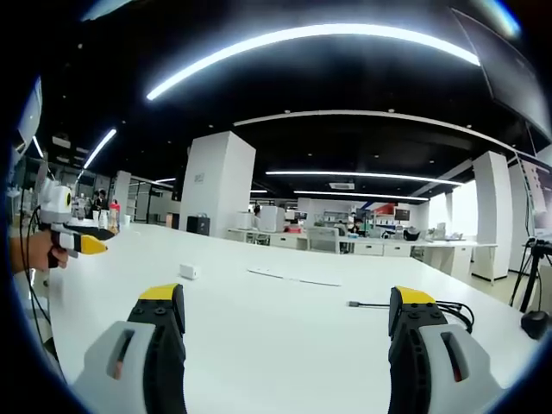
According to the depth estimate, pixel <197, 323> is 21 cm from the camera.
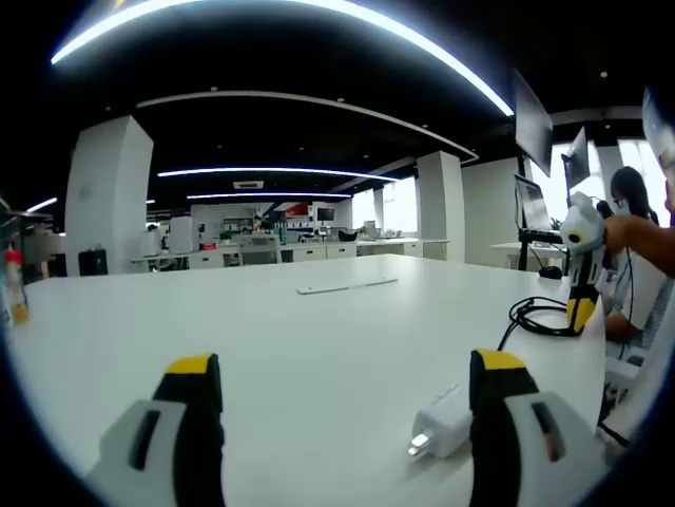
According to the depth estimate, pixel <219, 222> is 541 cm from the camera.
